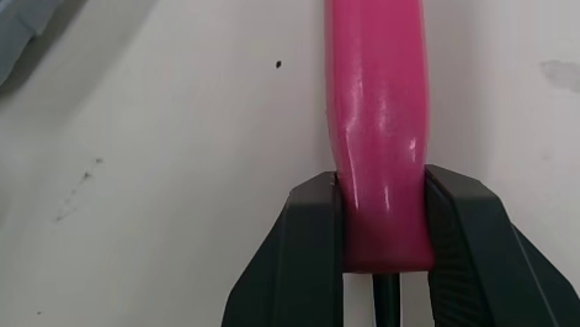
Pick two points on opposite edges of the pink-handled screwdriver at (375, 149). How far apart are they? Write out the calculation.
Actual span: about 1.8 cm
Opposite edges: (332, 151), (423, 148)
Span in pixels = sqrt((423 - 332)^2 + (151 - 148)^2) = 91 px
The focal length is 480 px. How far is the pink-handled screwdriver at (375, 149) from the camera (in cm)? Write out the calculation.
Depth = focal length * actual span / span in pixels = 480 * 1.8 / 91 = 9.5 cm
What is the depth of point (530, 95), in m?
0.119
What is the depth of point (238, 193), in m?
0.113
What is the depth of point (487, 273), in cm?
6.5
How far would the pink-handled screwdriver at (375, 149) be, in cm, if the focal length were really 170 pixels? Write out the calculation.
Depth = focal length * actual span / span in pixels = 170 * 1.8 / 91 = 3.4 cm
